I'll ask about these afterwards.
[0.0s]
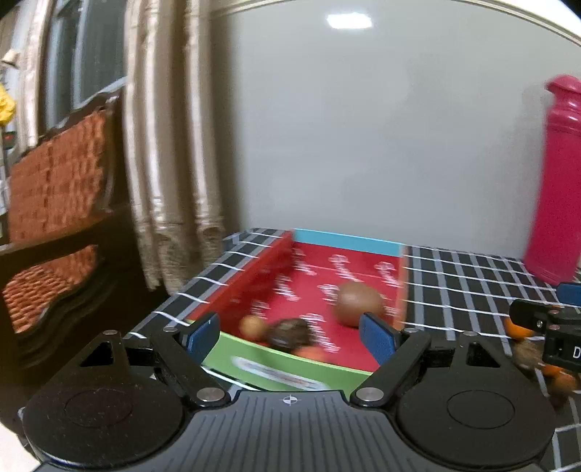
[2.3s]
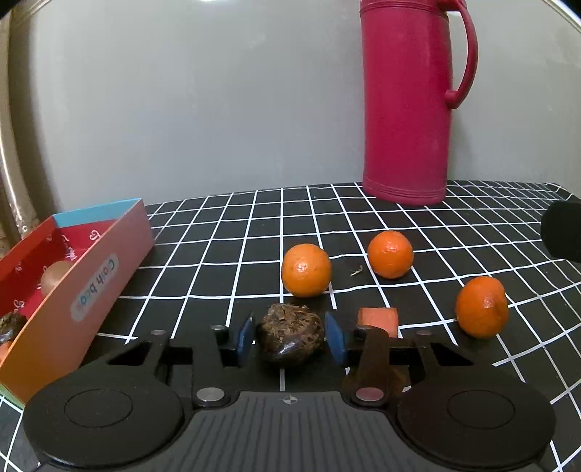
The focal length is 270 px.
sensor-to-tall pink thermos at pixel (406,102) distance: 28cm.
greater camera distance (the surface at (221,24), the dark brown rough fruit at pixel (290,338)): The surface at (221,24).
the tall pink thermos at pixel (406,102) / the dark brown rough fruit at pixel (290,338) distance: 31cm.
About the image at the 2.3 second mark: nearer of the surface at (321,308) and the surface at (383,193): The surface at (321,308).
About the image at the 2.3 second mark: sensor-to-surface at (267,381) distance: 14cm.
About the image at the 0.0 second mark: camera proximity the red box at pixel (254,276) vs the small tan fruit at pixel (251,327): The small tan fruit.
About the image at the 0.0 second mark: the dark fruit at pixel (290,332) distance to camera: 24cm.
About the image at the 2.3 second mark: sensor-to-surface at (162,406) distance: 5cm.
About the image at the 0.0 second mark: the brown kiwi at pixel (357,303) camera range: 26cm.
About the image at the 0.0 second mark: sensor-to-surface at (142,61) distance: 40cm.
